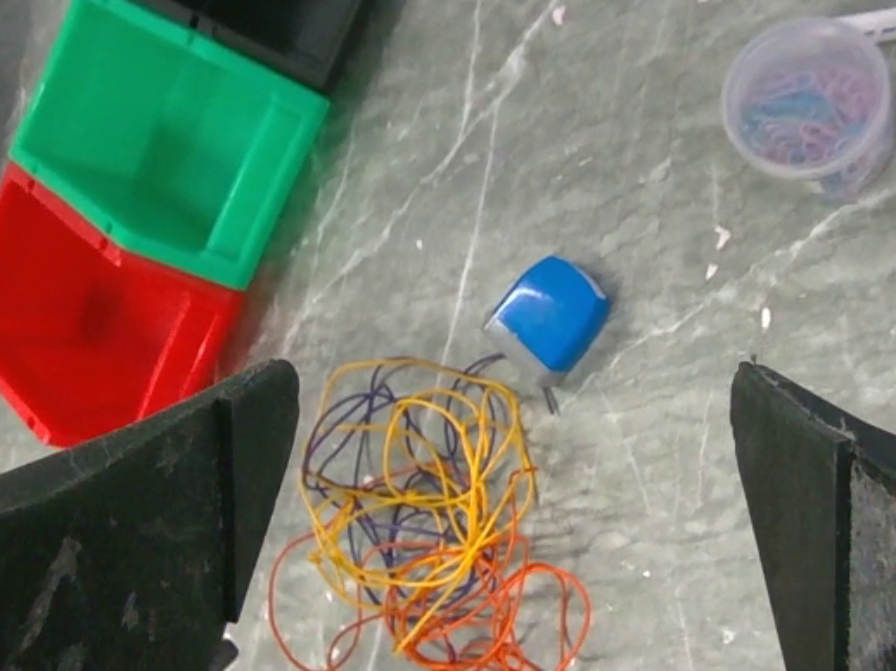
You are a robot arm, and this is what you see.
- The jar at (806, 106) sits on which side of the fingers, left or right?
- right
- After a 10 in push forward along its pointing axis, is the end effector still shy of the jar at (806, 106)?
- no
